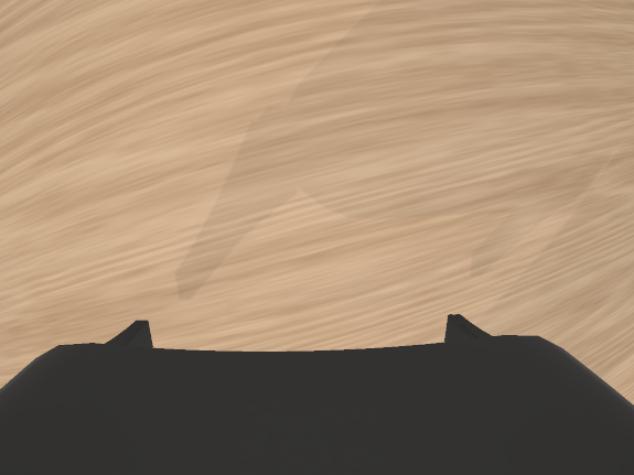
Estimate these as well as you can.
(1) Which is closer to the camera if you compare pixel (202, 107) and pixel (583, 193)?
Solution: pixel (202, 107)
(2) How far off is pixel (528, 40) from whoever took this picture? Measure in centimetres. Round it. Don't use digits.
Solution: eleven centimetres
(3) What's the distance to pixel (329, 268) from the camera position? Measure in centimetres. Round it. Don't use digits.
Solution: twelve centimetres
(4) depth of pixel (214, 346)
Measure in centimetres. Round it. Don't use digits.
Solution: twelve centimetres
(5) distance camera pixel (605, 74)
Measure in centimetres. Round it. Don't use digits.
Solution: eleven centimetres
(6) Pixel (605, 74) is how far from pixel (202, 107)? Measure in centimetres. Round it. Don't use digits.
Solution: seventeen centimetres
